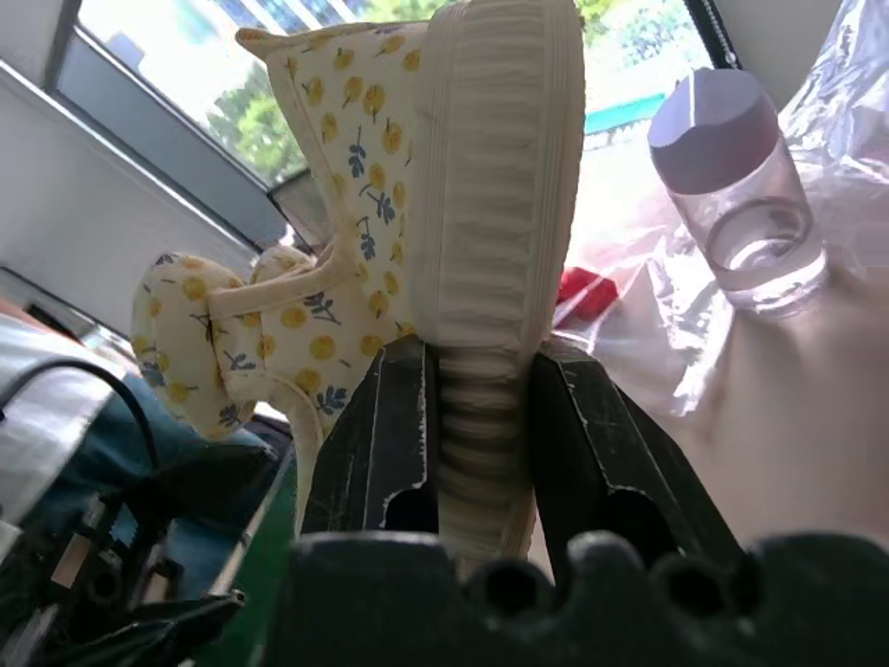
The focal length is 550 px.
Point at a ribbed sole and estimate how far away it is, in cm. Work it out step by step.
Location: (497, 146)
Opposite edges: (412, 281), (557, 288)
Size in the image = sqrt((557 - 412)^2 + (288 - 281)^2) = 145 px
Actual size: about 2.3 cm
Distance from the camera = focal length * actual size / size in the image = 550 * 2.3 / 145 = 8.7 cm
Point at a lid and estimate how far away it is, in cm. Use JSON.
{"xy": [714, 131], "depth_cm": 26.7}
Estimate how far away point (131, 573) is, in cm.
22.5
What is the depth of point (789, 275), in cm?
28.3
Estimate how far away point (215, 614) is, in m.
0.199
